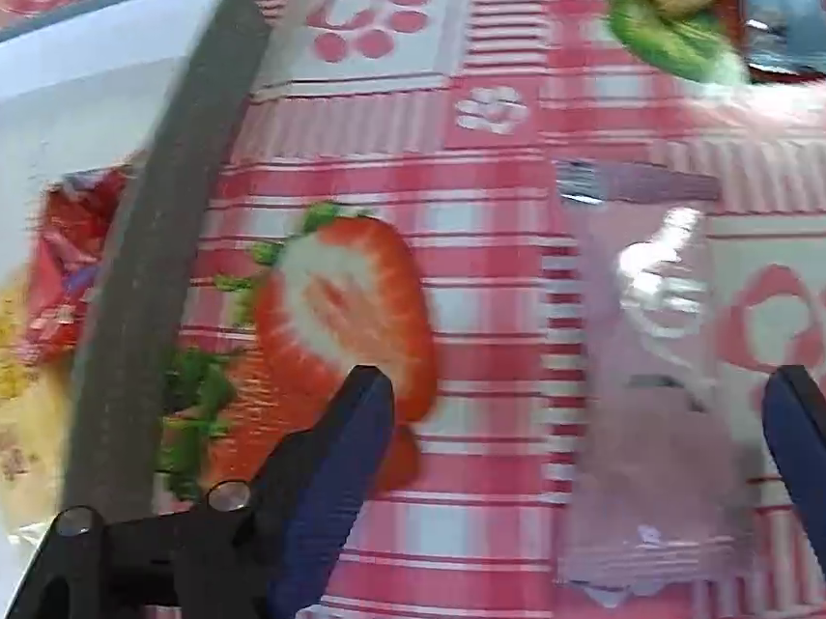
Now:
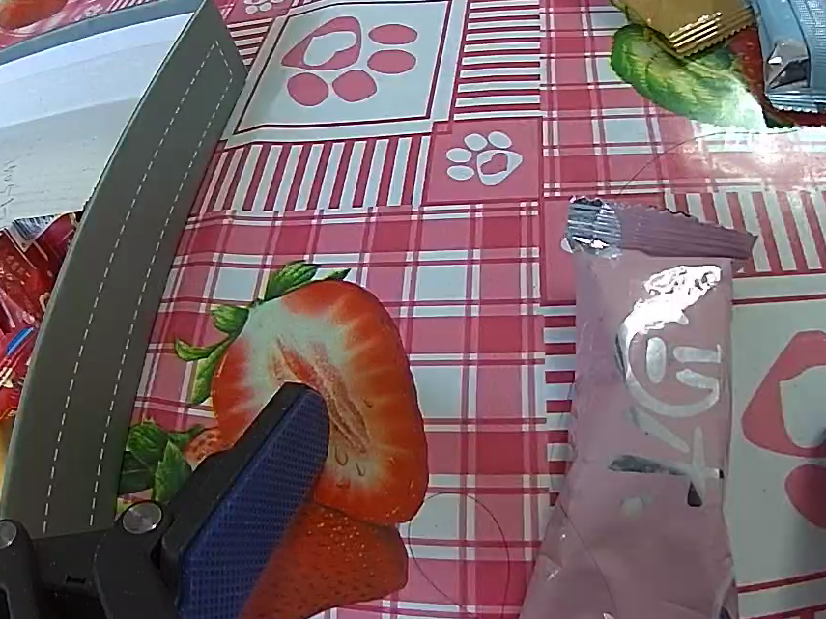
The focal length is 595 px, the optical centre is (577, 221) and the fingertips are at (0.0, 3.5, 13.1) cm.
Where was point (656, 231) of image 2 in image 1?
[635, 183]
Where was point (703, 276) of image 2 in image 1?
[680, 213]
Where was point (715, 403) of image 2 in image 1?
[687, 319]
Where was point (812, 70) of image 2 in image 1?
[790, 34]
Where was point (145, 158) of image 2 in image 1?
[187, 115]
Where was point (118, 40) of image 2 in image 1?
[149, 6]
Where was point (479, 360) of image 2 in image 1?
[486, 284]
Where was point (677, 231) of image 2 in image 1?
[655, 182]
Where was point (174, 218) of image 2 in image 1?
[212, 168]
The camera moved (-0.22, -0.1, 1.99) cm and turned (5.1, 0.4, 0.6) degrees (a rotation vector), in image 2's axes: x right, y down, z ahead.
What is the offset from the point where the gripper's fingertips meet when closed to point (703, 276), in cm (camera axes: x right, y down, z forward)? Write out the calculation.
In image 1: (680, 213)
Lens distortion: small
With the camera's turn undone = (680, 213) rotated by (-5.1, -0.4, -0.6) degrees = (676, 265)
Parallax in x = 676 - 703 = -27 px
Pixels from centre = 676 - 577 = 99 px
Depth = (focal length * move right - pixels from centre * move ahead) / parallax = (595 * (-0.22) - 99 * 1.99) / (-27) = (-130.9 - 197.01) / (-27) = -327.91 / (-27) = 12.1 cm
Right of the camera = (x - centre x) * depth / focal length = (703 - 577) * 12.1 / 595 = 2.6 cm
Down from the camera = (y - centre y) * depth / focal length = (276 - 221) * 12.1 / 595 = 1.1 cm
Offset = (right, down, depth) - fingertips = (2.6, 1.1, 12.1) - (0.0, 3.5, 13.1) = (2.6, -2.4, -1.0) cm
Would the fingertips close on that exact spot? no
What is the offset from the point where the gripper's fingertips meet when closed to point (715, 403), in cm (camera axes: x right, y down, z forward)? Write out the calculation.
In image 1: (687, 319)
Lens distortion: too large to triangulate
Depth by eye ≈ 9.8 cm
Right of the camera ≈ 2.4 cm
Down from the camera ≈ 3.2 cm
Offset = (right, down, depth) - fingertips = (2.4, 3.2, 9.8) - (0.0, 3.5, 13.1) = (2.4, -0.3, -3.3) cm
Would the fingertips close on that exact spot? maybe
